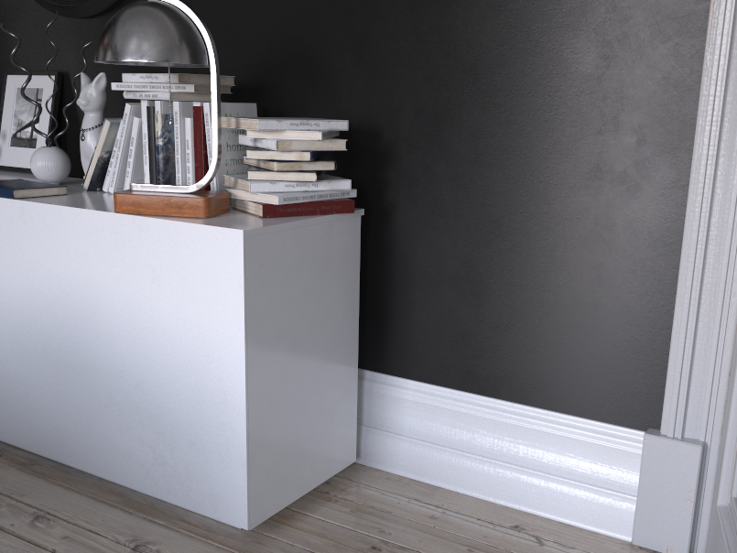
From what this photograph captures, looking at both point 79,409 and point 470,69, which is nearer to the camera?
point 470,69

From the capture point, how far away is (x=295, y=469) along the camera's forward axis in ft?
7.85

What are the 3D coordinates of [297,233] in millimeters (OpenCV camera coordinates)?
(-197, -117, 2250)

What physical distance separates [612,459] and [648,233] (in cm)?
65

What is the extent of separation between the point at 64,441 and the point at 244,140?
1121 mm

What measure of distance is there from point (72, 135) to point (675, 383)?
247 centimetres

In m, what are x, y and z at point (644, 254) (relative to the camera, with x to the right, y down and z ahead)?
(0.75, -0.06, 2.18)

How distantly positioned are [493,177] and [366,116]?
468mm

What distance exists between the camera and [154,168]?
260 cm

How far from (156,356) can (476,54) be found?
1255mm

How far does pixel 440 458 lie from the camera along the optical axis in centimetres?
259

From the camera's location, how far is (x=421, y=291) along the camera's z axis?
257 cm

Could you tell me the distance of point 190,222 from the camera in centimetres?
215

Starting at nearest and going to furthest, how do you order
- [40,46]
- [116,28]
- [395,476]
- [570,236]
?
[116,28], [570,236], [395,476], [40,46]

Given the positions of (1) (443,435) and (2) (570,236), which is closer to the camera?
(2) (570,236)

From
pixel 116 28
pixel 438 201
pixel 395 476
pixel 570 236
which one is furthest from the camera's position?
pixel 395 476

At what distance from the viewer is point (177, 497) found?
2.36 metres

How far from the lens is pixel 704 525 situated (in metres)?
2.21

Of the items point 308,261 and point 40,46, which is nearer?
point 308,261

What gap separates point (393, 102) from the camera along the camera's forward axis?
251cm

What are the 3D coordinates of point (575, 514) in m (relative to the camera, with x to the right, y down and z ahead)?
(0.61, 0.70, 2.37)

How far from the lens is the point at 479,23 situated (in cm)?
232

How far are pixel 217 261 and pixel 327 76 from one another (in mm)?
825
